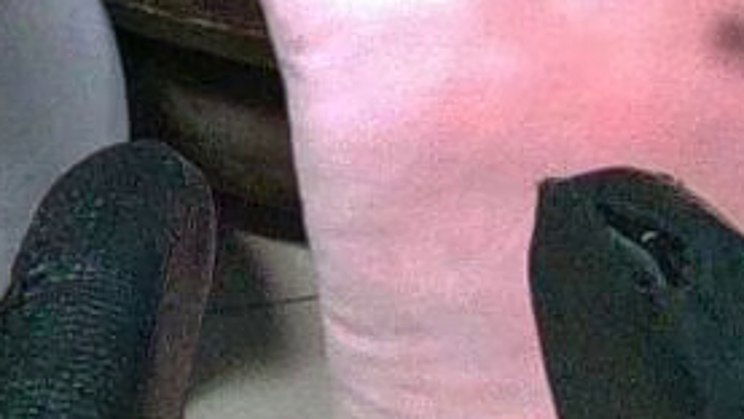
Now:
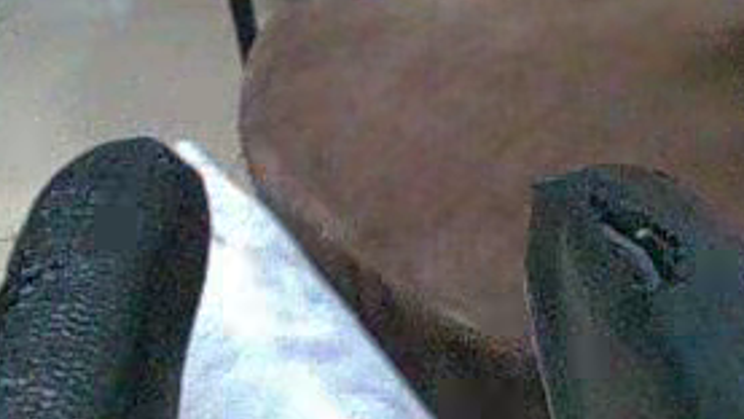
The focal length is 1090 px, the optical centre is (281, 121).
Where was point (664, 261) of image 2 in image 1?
on the gripper
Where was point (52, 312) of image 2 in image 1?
on the gripper
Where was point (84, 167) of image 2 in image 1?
on the gripper
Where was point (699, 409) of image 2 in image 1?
on the gripper
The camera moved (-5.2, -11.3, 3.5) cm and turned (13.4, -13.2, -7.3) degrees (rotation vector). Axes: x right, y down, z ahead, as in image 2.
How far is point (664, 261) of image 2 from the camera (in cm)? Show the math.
Same point in image 1: it moves with the camera, so can't triangulate
Depth by eye ≈ 7.6 cm
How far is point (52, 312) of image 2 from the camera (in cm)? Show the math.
Same point in image 1: it moves with the camera, so can't triangulate
Depth by eye ≈ 6.8 cm
